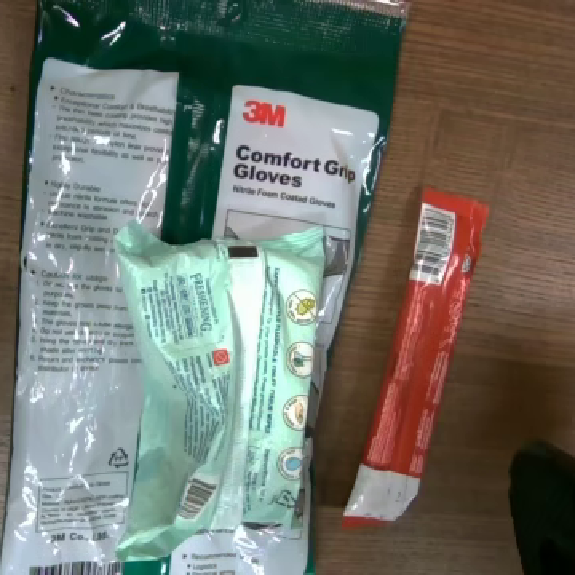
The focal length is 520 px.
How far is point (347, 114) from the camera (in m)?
0.204
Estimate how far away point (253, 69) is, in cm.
19.7
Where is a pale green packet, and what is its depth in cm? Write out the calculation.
Location: (219, 293)
Edges: (220, 240), (220, 527)
Size in the image = 527 - 240 = 287 px
Actual size ≈ 10.8 cm
Distance = focal length · actual size / size in the image = 520 · 10.8 / 287 = 19.6 cm
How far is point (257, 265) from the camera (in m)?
0.184
